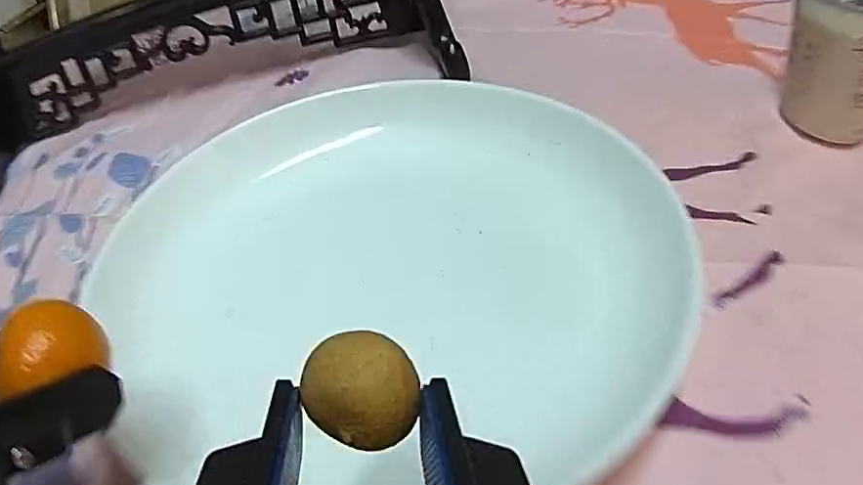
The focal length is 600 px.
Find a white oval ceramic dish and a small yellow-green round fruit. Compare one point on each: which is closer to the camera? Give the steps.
White oval ceramic dish: at (490, 228), depth ~ 27.2 cm
Small yellow-green round fruit: at (360, 386), depth ~ 11.2 cm
Depths: 11.2 < 27.2
Closer to the camera: small yellow-green round fruit
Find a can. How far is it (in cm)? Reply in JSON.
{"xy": [838, 56], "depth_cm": 24.3}
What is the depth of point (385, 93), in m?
0.33
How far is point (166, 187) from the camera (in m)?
0.30
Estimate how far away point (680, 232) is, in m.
0.21
